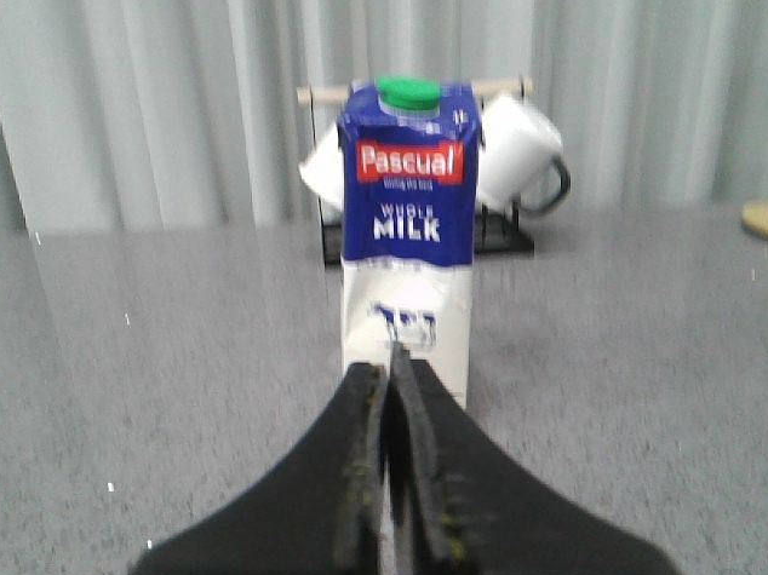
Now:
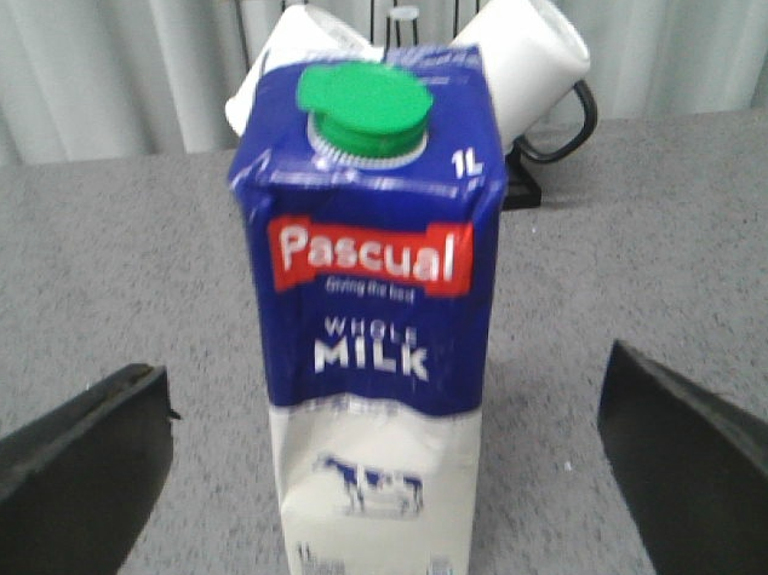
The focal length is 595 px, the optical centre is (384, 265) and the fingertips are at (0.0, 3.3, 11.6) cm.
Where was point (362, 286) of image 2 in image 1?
[403, 182]
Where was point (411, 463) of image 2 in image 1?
[428, 304]
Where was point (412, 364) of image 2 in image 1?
[430, 231]
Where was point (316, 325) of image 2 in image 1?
[376, 210]
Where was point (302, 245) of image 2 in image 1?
[372, 158]
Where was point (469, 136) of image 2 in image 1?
[460, 105]
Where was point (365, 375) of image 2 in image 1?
[402, 243]
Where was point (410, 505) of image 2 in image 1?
[427, 338]
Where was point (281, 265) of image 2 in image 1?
[361, 169]
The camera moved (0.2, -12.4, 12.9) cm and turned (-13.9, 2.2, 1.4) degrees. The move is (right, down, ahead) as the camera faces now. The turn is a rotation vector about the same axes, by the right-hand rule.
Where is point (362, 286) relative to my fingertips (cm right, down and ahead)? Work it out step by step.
In image 1: (403, 182)
Lens distortion: small
With the camera's turn undone = (403, 182) rotated by (13.9, -2.2, -1.4) degrees = (377, 26)
Disparity in y = 26 - 286 = -260 px
Pixels from centre = 26 - 265 = -239 px
Depth = (focal length * move down - pixels from centre * move ahead) / disparity = (595 * (-12.4) - (-239) * 12.9) / (-260) = (-7378 - (-3083.1)) / (-260) = -4294.9 / (-260) = 16.5 cm
Right of the camera = (x - centre x) * depth / focal length = (362 - 384) * 16.5 / 595 = -0.6 cm
Down from the camera = (y - centre y) * depth / focal length = (286 - 265) * 16.5 / 595 = 0.6 cm
From the fingertips = (right, down, depth) - fingertips = (-0.6, 0.6, 16.5) - (0.0, 3.3, 11.6) = (-0.6, -2.7, 4.9) cm
Would closing now pinch that exact spot? no
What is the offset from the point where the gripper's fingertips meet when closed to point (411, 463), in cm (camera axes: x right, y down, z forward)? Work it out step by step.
In image 1: (428, 304)
Lens distortion: small
With the camera's turn undone = (428, 304) rotated by (13.9, -2.2, -1.4) degrees = (405, 158)
Disparity in y = 158 - 463 = -305 px
Pixels from centre = 158 - 265 = -107 px
Depth = (focal length * move down - pixels from centre * move ahead) / disparity = (595 * (-12.4) - (-107) * 12.9) / (-305) = (-7378 - (-1380.3)) / (-305) = -5997.7 / (-305) = 19.7 cm
Right of the camera = (x - centre x) * depth / focal length = (411 - 384) * 19.7 / 595 = 0.9 cm
Down from the camera = (y - centre y) * depth / focal length = (463 - 265) * 19.7 / 595 = 6.6 cm
From the fingertips = (right, down, depth) - fingertips = (0.9, 6.6, 19.7) - (0.0, 3.3, 11.6) = (0.9, 3.3, 8.1) cm
Would closing now pinch that exact spot? no
